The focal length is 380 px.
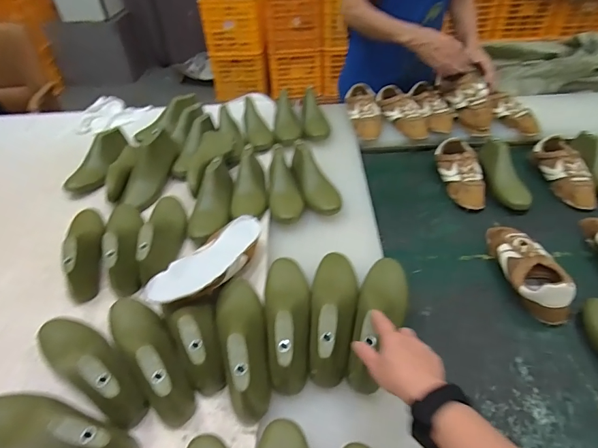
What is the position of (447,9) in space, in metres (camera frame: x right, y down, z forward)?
(0.502, -0.723, 1.292)

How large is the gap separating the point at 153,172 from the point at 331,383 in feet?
2.171

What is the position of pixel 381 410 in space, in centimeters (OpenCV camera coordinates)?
(11.8, 26.6, 54.6)

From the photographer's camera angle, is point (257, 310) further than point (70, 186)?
No

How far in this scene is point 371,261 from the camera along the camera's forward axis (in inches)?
29.06

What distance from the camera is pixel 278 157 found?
35.85 inches

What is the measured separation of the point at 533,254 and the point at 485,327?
17.5 cm

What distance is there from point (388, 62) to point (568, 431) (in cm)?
108.0

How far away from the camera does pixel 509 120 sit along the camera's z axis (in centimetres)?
111.4

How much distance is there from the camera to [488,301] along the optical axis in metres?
0.720

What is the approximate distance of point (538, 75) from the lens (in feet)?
4.130

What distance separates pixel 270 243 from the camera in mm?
789

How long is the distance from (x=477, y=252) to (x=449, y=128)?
442 mm

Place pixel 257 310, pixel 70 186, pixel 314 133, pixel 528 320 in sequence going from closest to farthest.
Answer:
pixel 257 310 < pixel 528 320 < pixel 70 186 < pixel 314 133

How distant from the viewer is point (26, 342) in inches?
25.60

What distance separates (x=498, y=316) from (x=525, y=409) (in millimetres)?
164

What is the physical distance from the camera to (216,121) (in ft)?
3.734

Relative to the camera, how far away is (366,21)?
112.0cm

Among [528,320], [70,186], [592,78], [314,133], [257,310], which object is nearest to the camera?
[257,310]

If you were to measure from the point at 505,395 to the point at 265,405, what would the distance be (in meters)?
0.370

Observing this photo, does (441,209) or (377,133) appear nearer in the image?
(441,209)

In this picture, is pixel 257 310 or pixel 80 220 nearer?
pixel 257 310

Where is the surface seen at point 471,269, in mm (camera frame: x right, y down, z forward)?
(350, 93, 776)
